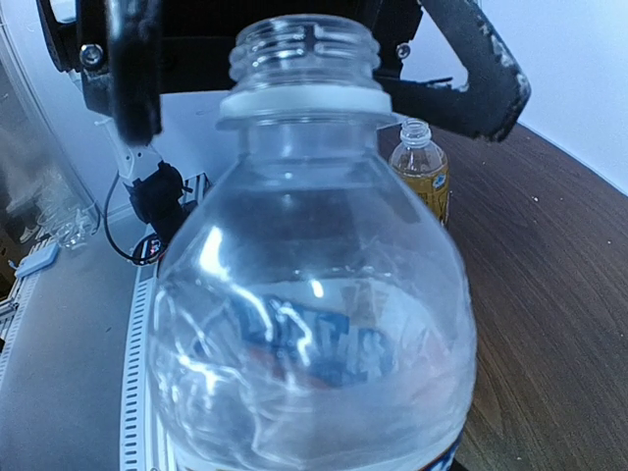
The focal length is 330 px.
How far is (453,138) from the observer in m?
0.621

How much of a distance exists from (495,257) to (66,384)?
638 millimetres

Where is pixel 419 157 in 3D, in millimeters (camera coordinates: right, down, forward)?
(102, -77, 321)

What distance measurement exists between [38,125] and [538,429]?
0.941 m

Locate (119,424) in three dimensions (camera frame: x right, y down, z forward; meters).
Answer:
(-0.246, 0.235, 0.313)

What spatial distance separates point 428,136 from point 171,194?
38.8 cm

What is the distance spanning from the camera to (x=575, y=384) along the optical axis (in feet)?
0.800

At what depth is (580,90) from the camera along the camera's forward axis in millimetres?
447

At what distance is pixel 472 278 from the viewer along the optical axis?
37.5cm

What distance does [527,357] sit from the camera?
28.3 centimetres

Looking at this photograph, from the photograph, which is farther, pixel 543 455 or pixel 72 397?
pixel 72 397

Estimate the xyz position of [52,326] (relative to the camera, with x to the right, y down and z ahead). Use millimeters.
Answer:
(-490, 171, 460)

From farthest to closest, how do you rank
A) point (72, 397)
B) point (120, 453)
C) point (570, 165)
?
point (570, 165) > point (72, 397) > point (120, 453)

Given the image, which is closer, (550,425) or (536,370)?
(550,425)

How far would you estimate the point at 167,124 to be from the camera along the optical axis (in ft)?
2.094

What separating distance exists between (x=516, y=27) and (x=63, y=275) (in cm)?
111.1

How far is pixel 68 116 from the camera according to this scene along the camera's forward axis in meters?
0.533

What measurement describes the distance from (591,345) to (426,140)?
0.292 meters

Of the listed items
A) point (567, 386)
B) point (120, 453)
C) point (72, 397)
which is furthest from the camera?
point (72, 397)

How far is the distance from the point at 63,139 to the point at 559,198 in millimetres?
963

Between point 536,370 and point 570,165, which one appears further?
point 570,165

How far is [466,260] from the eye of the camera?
39.8cm

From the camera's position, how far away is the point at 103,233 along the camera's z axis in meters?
0.648
